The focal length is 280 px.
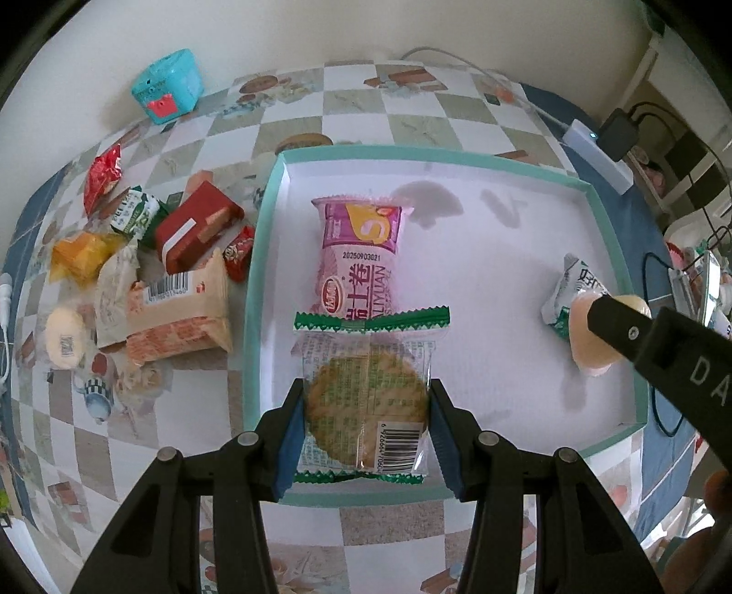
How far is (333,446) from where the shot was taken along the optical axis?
3.90 inches

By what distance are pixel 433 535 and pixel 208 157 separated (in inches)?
14.58

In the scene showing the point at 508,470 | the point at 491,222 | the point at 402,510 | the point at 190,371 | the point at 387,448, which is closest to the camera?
the point at 508,470

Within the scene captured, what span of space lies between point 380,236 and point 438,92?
0.262m

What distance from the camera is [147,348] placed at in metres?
0.143

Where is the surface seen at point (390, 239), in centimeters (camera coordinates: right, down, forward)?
(1.4, -4.1, 14.9)

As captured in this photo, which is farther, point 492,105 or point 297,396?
point 492,105

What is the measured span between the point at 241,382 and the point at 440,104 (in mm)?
335

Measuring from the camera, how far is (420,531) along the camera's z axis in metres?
0.138

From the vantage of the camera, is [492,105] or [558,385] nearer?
[558,385]

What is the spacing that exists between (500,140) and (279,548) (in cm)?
40.5

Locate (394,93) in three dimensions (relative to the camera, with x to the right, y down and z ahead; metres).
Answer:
(0.034, -0.253, 0.248)

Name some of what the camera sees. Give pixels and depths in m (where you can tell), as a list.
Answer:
- pale round jelly cup [590,352]: 0.104 m
- teal box [167,87]
- pink roll-cake packet [359,256]: 0.143 m

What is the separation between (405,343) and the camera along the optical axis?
4.39 inches

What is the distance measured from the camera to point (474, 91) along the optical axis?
0.259 meters

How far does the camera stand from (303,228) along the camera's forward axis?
0.190 m

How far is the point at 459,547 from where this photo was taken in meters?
0.133

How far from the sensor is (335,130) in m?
0.225
